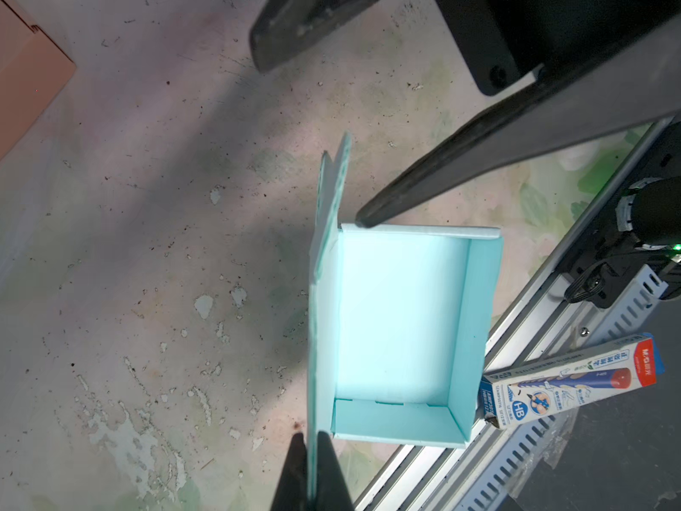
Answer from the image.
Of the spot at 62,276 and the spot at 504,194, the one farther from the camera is the spot at 504,194.
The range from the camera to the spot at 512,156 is 8 cm.
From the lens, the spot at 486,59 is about 12 cm away.
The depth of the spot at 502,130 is 8 cm.
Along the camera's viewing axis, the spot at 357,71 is 31 cm out.
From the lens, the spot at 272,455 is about 28 cm away.
